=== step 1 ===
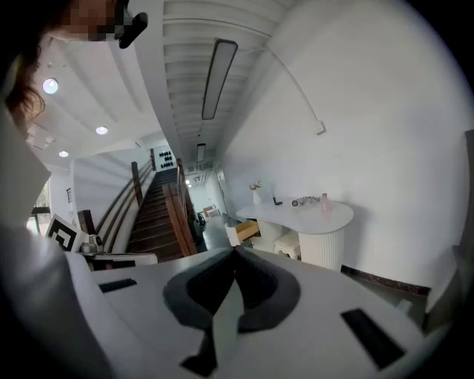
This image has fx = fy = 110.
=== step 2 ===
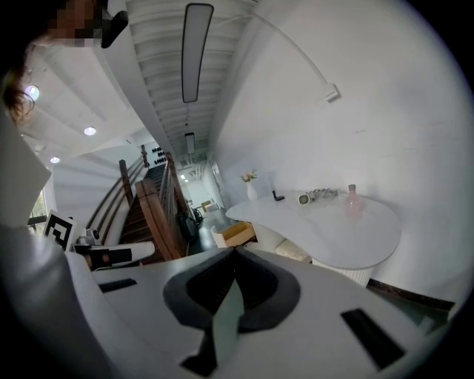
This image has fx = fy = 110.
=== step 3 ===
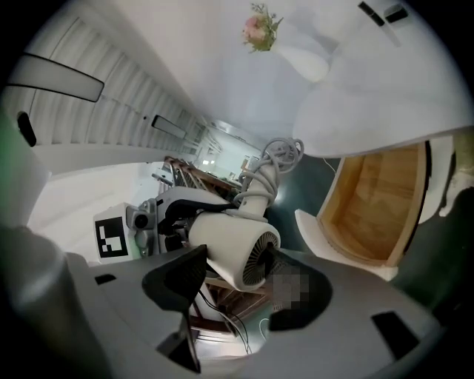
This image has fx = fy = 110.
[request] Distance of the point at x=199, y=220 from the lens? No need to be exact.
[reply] 136 mm.
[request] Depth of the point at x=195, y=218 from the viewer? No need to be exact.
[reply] 144 mm.
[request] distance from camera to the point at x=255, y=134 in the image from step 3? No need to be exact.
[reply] 2087 mm.
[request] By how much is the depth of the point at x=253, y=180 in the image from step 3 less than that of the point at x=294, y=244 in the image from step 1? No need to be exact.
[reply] 731 mm.
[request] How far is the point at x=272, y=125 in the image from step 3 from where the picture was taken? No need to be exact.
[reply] 1382 mm.
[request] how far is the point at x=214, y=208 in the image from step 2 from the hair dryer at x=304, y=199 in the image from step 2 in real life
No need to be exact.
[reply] 4668 mm.
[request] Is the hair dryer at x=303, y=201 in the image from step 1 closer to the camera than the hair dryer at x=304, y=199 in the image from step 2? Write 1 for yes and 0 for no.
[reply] 0
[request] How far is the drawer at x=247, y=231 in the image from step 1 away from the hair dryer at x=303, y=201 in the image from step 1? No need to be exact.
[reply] 587 mm.
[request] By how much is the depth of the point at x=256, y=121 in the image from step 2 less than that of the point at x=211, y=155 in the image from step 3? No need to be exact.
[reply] 3652 mm.
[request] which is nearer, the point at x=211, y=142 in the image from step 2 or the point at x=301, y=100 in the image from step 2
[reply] The point at x=301, y=100 in the image from step 2.
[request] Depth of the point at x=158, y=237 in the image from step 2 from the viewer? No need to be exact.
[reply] 869 mm.
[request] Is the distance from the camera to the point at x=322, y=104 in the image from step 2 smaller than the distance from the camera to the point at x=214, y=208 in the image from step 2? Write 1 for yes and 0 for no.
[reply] 1
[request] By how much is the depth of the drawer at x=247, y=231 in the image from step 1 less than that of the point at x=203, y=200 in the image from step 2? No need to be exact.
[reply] 4048 mm.
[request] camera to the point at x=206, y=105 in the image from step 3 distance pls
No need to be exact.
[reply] 1574 mm.
